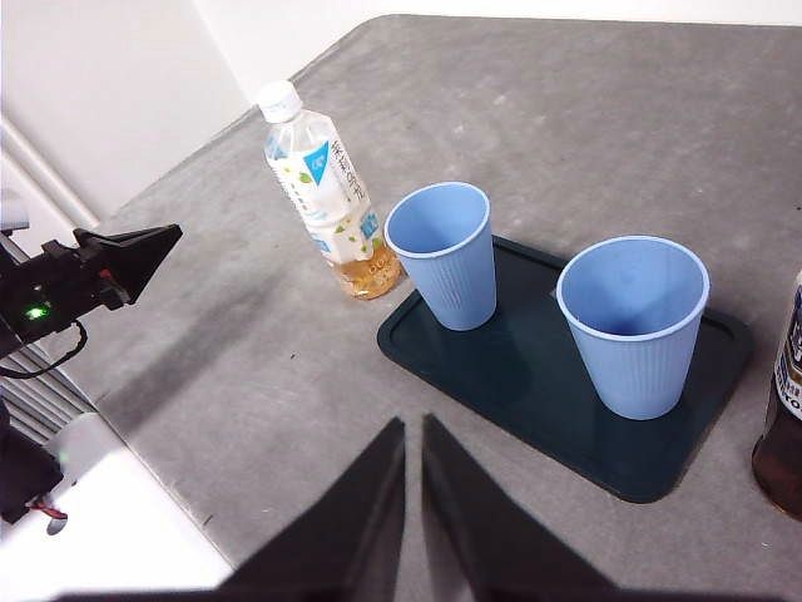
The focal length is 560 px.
Prompt: Is the label at pixel x=321, y=182's width bigger than 4 centimeters? True or false?
Response: True.

